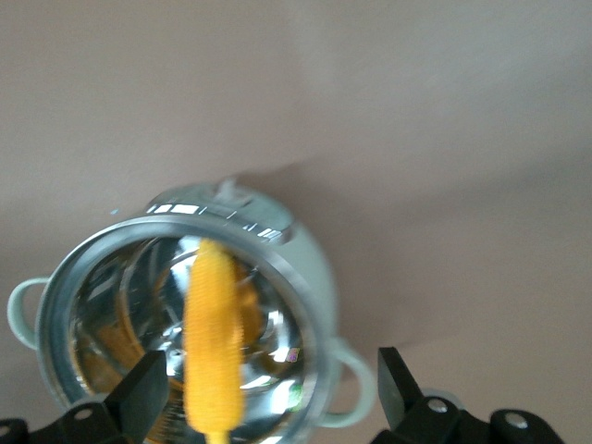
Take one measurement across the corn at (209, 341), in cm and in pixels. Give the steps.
Physical size ≈ 4.9 cm
Edge pixels: (184, 341), (242, 341)
Size in the image = 242 - 184 = 58 px
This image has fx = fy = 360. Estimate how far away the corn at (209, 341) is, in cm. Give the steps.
Distance = focal length * physical size / size in the image = 360 * 4.9 / 58 = 30.4 cm
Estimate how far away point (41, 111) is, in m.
0.384
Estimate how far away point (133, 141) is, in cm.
38.1
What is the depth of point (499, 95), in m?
0.337
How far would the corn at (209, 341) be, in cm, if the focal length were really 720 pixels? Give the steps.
Distance = focal length * physical size / size in the image = 720 * 4.9 / 58 = 60.8 cm
